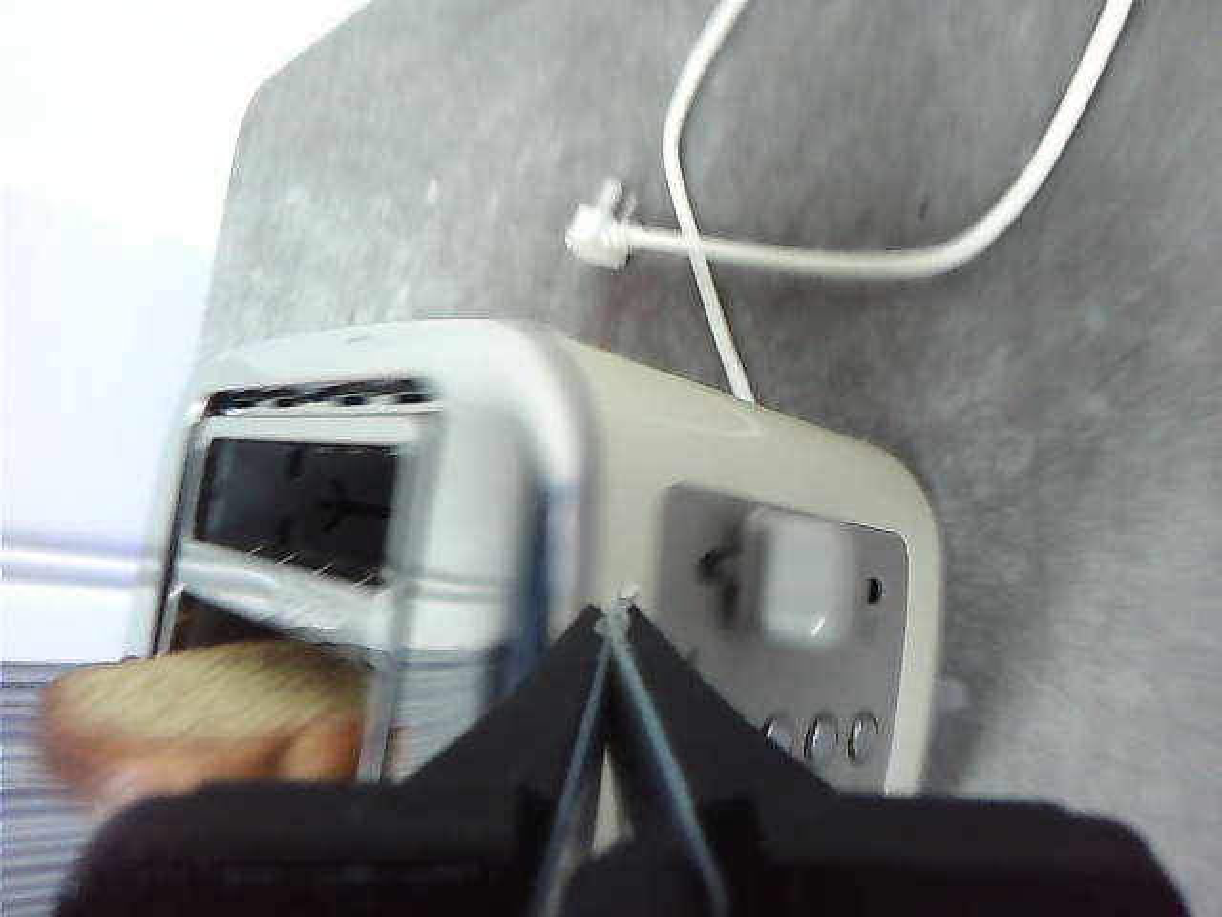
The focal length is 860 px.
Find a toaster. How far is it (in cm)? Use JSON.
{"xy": [409, 497], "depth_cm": 20.4}
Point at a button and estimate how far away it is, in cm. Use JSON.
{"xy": [863, 736], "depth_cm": 24.2}
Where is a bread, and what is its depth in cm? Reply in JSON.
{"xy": [256, 707], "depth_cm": 21.8}
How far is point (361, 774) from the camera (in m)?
0.202
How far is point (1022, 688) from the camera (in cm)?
27.4
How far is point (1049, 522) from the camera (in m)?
0.277
